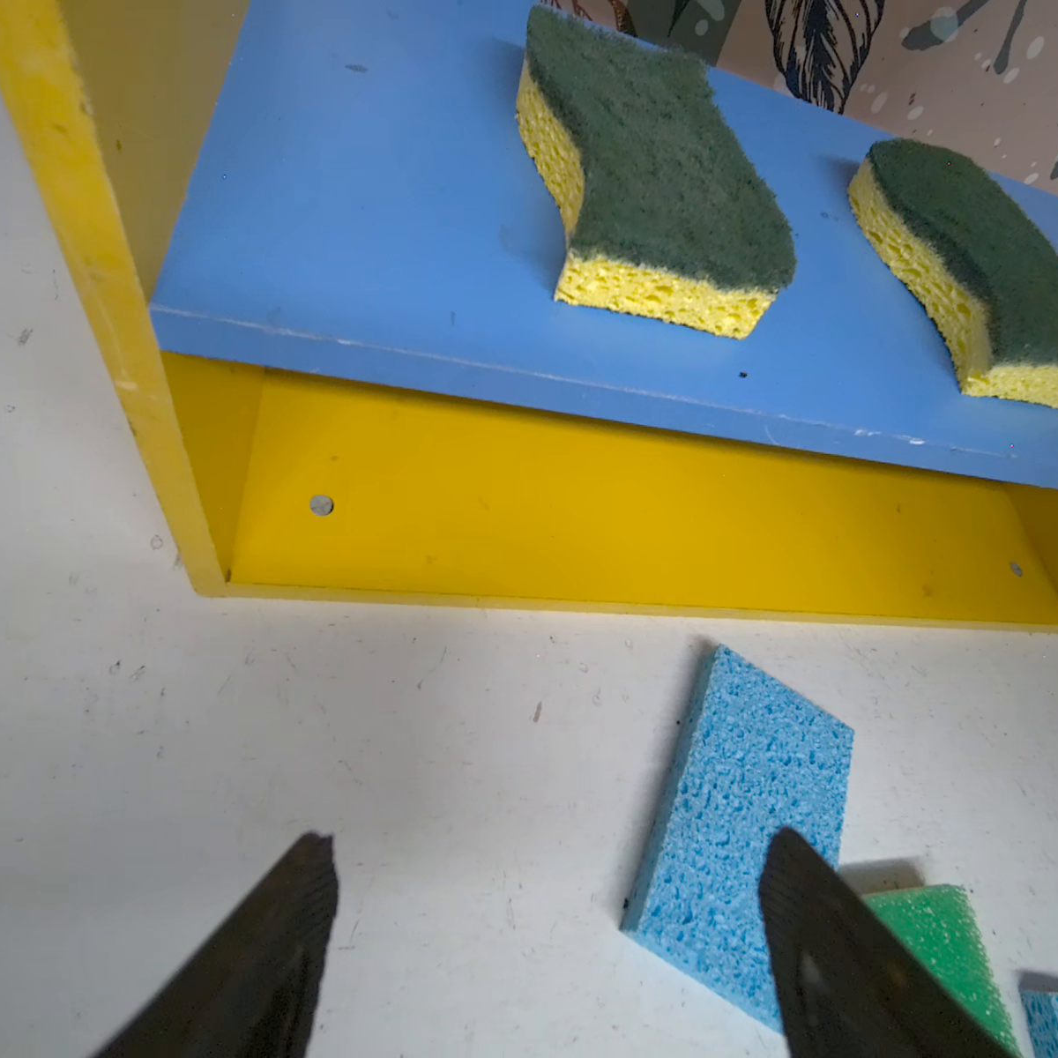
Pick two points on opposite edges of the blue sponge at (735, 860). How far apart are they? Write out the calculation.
Real span ≈ 12.0 cm
Opposite edges: (695, 979), (794, 692)
Span in the image = √((794 - 695)² + (979 - 692)²) = 304 px
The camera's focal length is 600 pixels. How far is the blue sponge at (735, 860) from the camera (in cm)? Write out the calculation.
Distance = focal length · real span / span in the image = 600 · 12.0 / 304 = 23.7 cm
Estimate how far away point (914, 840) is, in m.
0.283
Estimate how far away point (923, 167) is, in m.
0.241
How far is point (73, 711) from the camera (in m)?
0.206
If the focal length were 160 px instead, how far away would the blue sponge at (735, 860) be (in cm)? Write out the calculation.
Distance = focal length · real span / span in the image = 160 · 12.0 / 304 = 6.3 cm
